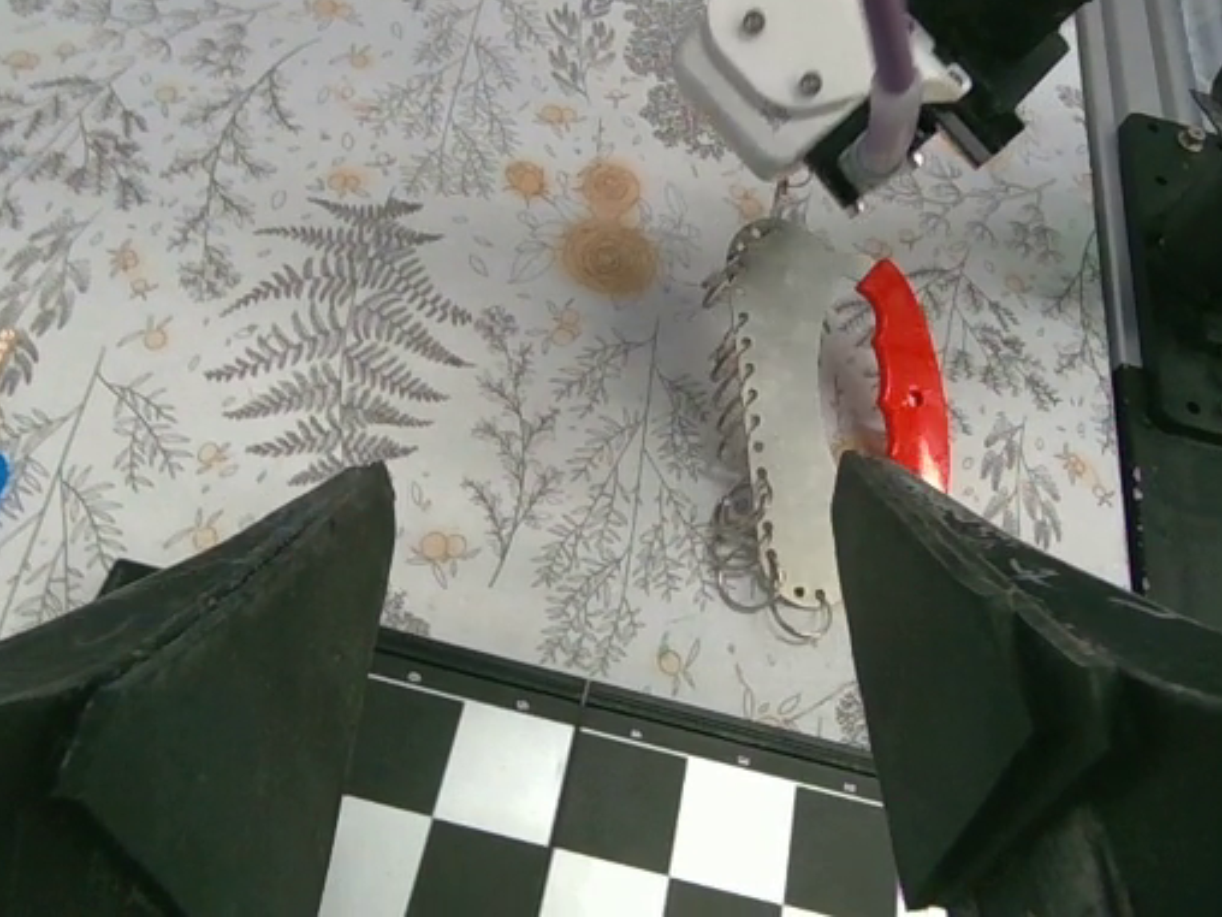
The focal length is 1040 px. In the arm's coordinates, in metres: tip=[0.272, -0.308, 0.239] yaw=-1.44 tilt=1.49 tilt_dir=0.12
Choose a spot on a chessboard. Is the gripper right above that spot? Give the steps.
Chessboard: pixel (554, 797)
Where the gripper would land: (527, 798)
Gap right in the picture ≈ 0.008 m
Gap up in the picture ≈ 0.001 m
Picture right, in the arm's axes = (cos(yaw), sin(yaw)) = (cos(-1.44), sin(-1.44)) = (0.130, -0.991)
Picture up, in the arm's axes = (-sin(yaw), cos(yaw)) = (0.991, 0.130)
Move = gap right · picture right + gap up · picture up = 0.008 · (0.130, -0.991) + 0.001 · (0.991, 0.130) = (0.002, -0.008) m
Goal = tip + move = (0.272, -0.308) + (0.002, -0.008) = (0.274, -0.316) m
Distance to move = √(0.002² + (-0.008)²) = 0.008 m
Lined up (within 0.02 m)? 0.008 < 0.02, so yes
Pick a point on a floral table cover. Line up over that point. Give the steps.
Floral table cover: pixel (143, 61)
Where the gripper would land: (527, 798)
Gap right in the picture ≈ -0.197 m
Gap up in the picture ≈ 0.317 m
Picture right, in the arm's axes = (cos(yaw), sin(yaw)) = (cos(-1.44), sin(-1.44)) = (0.130, -0.991)
Picture up, in the arm's axes = (-sin(yaw), cos(yaw)) = (0.991, 0.130)
Move = gap right · picture right + gap up · picture up = -0.197 · (0.130, -0.991) + 0.317 · (0.991, 0.130) = (0.289, 0.236) m
Goal = tip + move = (0.272, -0.308) + (0.289, 0.236) = (0.561, -0.072) m
Distance to move = √(0.289² + 0.236²) = 0.373 m
Lined up already (within 0.02 m)? 0.373 ≥ 0.02, so no
